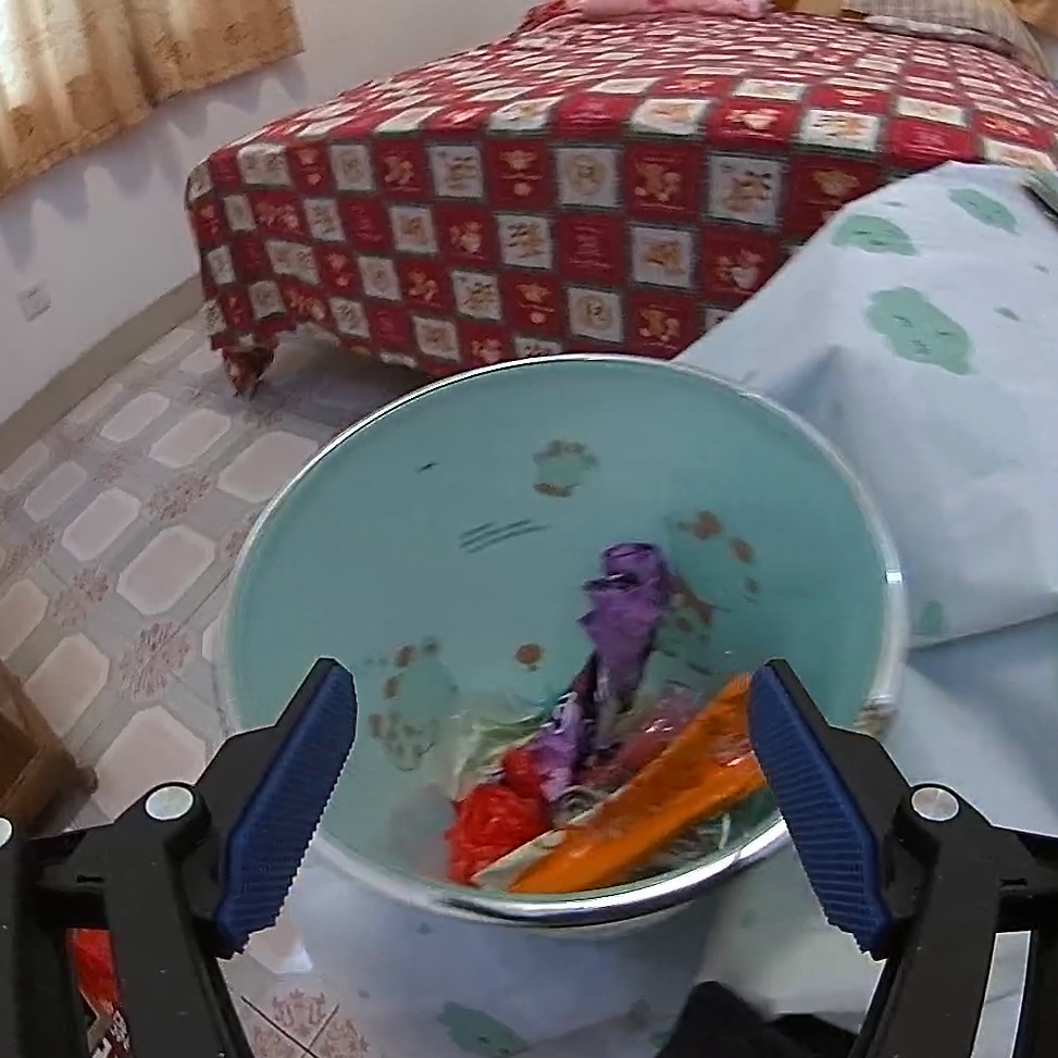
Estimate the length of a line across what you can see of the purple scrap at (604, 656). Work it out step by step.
True size: about 13.4 cm
Opposite edges: (553, 799), (645, 544)
Apparent size = sqrt((645 - 553)^2 + (799 - 544)^2) = 271 px
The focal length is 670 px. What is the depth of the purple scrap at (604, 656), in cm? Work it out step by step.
Distance = focal length * true size / apparent size = 670 * 13.4 / 271 = 33.1 cm
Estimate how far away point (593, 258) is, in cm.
82.0
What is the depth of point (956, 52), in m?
1.226
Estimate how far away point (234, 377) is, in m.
1.433
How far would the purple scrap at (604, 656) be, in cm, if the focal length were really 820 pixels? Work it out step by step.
Distance = focal length * true size / apparent size = 820 * 13.4 / 271 = 40.5 cm
